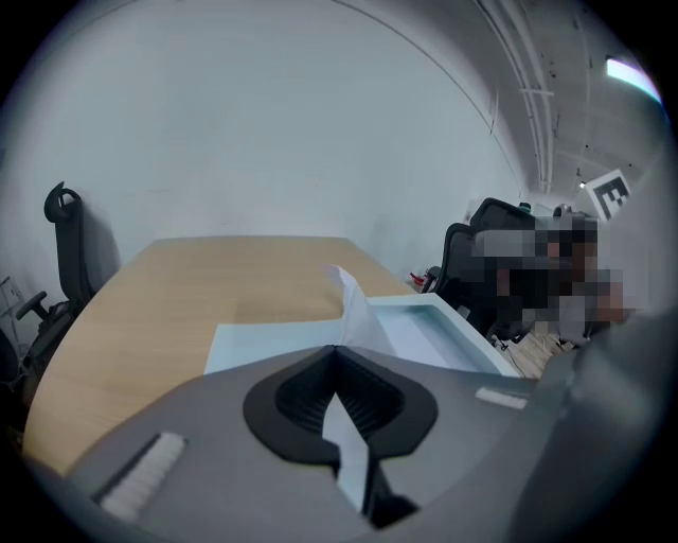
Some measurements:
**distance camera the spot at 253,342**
25.7 centimetres.

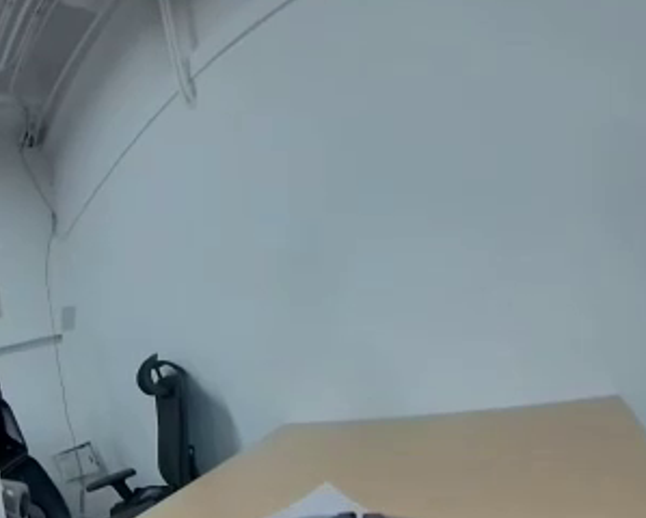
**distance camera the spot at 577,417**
50.9 centimetres.

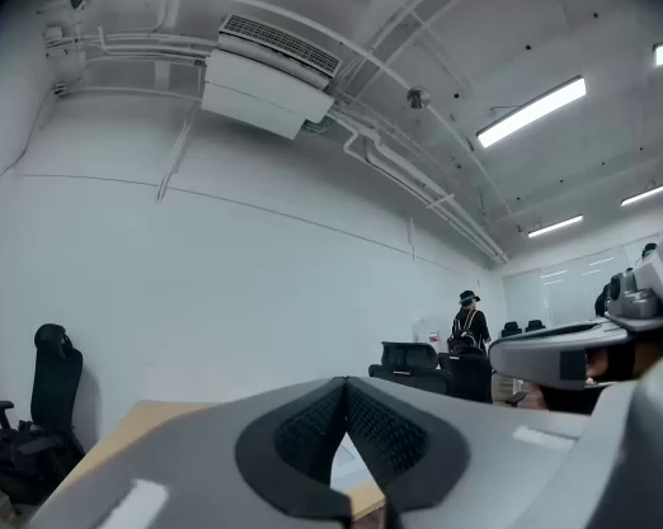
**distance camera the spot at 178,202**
114.9 centimetres.

